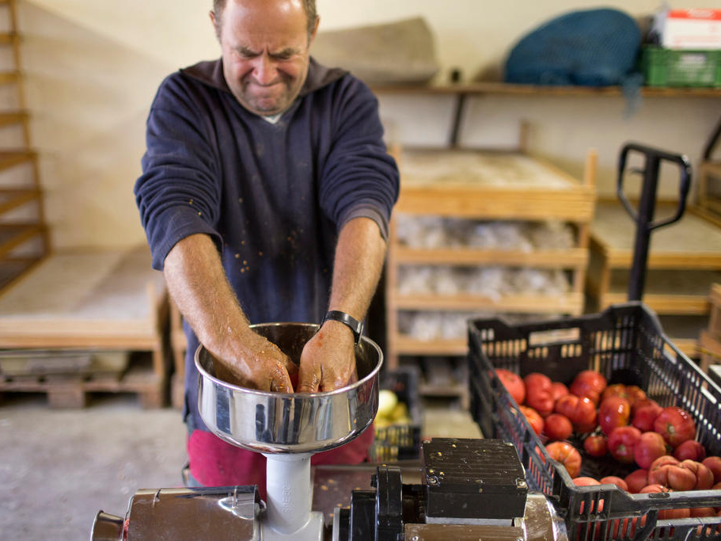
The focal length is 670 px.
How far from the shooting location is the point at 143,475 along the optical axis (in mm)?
2624

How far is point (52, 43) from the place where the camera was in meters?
3.43

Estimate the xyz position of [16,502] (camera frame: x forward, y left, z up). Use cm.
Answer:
(242, 125, -84)

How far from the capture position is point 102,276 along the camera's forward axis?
3.38 meters

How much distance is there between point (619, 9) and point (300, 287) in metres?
2.51

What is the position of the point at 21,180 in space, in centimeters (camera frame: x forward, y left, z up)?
(361, 184, 49)

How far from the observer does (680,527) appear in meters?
1.10

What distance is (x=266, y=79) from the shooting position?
139cm

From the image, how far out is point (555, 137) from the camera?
3.67 meters

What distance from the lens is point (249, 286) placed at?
1615 millimetres

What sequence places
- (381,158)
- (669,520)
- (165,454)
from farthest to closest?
1. (165,454)
2. (381,158)
3. (669,520)

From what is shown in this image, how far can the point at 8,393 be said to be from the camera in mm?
3200

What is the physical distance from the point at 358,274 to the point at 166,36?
2.65 metres

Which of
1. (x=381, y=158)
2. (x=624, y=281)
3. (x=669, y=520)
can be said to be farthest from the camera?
(x=624, y=281)

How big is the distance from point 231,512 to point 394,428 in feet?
4.88

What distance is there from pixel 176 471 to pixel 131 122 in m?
1.89

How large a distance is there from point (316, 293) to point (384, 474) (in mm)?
736

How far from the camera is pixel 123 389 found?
304cm

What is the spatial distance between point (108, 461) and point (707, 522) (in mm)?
2301

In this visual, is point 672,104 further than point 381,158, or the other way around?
point 672,104

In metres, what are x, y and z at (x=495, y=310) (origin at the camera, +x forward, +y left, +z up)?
(3.00, -0.60, -0.18)

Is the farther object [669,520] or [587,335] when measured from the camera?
[587,335]

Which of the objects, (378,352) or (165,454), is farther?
(165,454)
